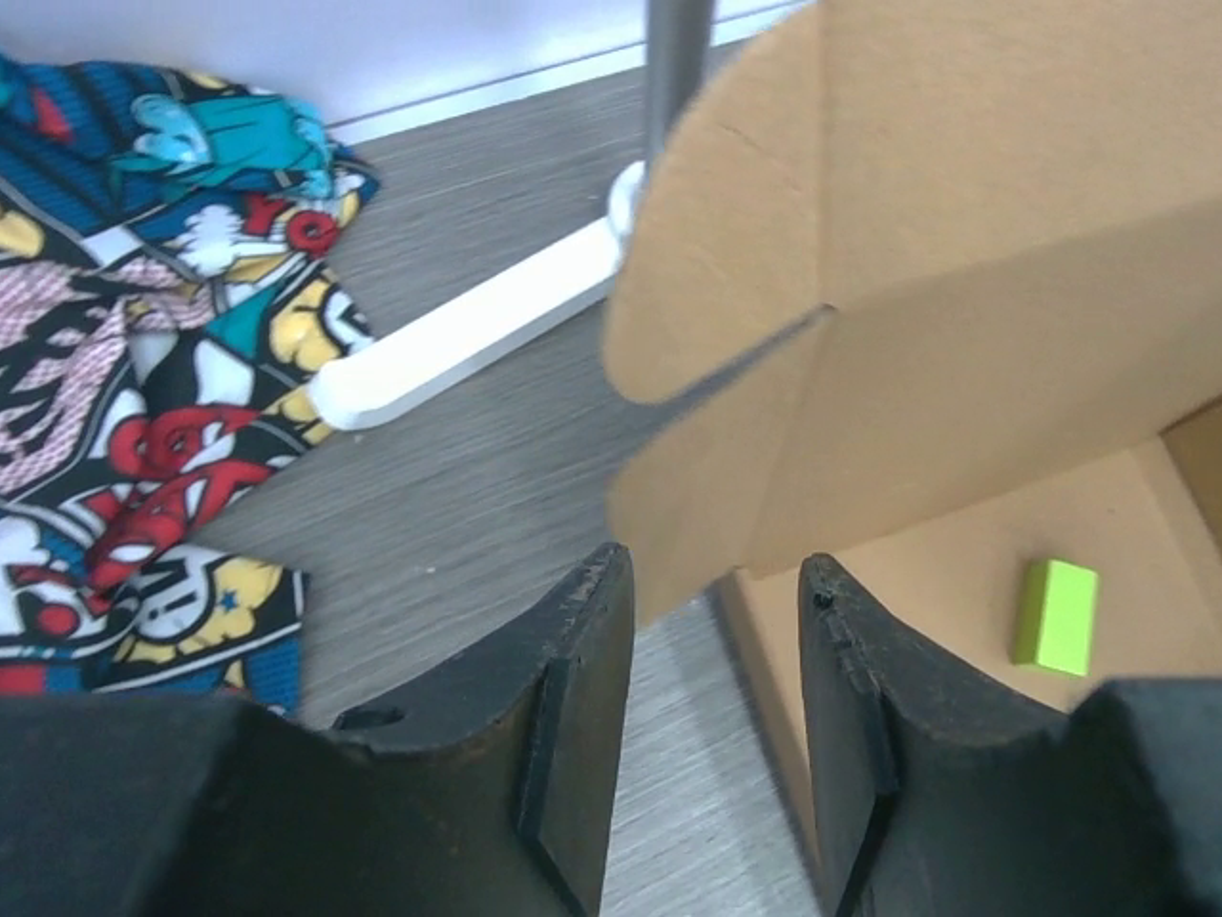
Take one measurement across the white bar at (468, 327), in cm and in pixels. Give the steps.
Real span ≈ 3.4 cm
Edges: (453, 299), (488, 364)
Span in pixels = √((488 - 453)² + (364 - 299)²) = 74 px
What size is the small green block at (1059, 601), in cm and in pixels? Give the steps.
Real span ≈ 5.0 cm
Edges: (1049, 669), (1066, 561)
Span in pixels = √((1066 - 1049)² + (669 - 561)²) = 109 px
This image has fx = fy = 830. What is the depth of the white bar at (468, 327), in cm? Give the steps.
Distance from the camera = focal length × real span / span in pixels = 830 × 3.4 / 74 = 38.1 cm
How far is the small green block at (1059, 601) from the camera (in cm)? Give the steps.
Distance from the camera = focal length × real span / span in pixels = 830 × 5.0 / 109 = 38.1 cm
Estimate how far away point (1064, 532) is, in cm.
42.0
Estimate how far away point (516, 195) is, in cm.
43.3
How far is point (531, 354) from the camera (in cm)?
40.9
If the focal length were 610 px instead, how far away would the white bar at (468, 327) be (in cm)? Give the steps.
Distance from the camera = focal length × real span / span in pixels = 610 × 3.4 / 74 = 28.0 cm
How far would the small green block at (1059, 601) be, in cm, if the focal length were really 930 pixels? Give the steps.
Distance from the camera = focal length × real span / span in pixels = 930 × 5.0 / 109 = 42.7 cm
